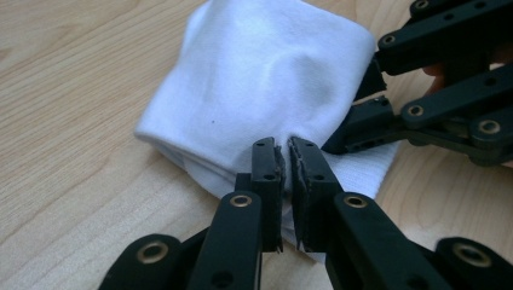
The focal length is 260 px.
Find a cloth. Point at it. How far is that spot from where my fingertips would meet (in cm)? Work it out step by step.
Where the fingertips would meet: pixel (279, 162), depth ≈ 11.4 cm
Cloth: pixel (263, 81), depth ≈ 9.7 cm
Ahead = object depth − fingertip depth = 9.7 − 11.4 = -1.7 cm
Right of the fingertips ≈ -0.7 cm
Down from the fingertips ≈ -3.1 cm
Distance = √(ahead² + right² + down²) = √((-1.7)² + (-0.7)² + (-3.1)²) = 3.6 cm
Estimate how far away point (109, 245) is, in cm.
10.3
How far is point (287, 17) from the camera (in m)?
0.103
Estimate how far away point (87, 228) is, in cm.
10.5
